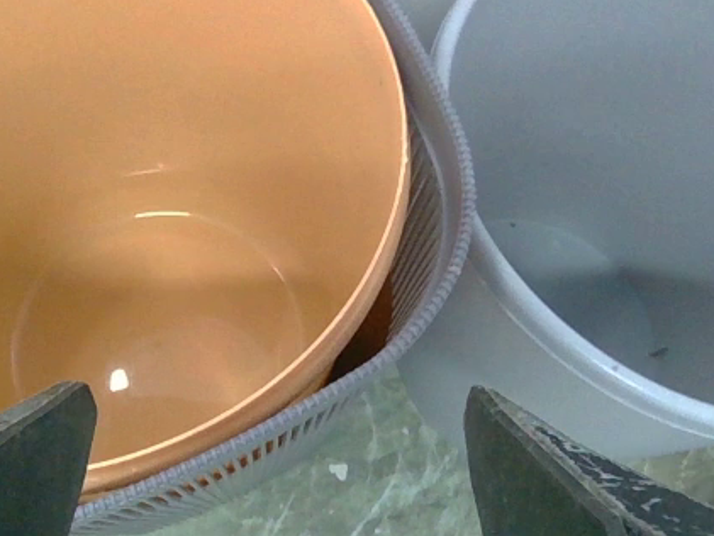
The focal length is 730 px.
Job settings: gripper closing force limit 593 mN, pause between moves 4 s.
1. What's the camera depth reading for the point at (128, 467)?
7.6 in
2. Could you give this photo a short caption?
Looking down into round containers
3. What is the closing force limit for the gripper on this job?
593 mN
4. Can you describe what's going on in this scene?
A camera looks down into a glossy orange container nested inside a grey slatted basket, with a smooth grey container to its right. They stand on a green, marbled surface. Two dark gripper fingers show at the lower edge of the picture.
5. Depth of the point at (158, 453) from the viewer?
7.6 in
6. distance from camera to the orange bin @ (48, 153)?
15.9 in
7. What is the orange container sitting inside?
A grey slatted basket
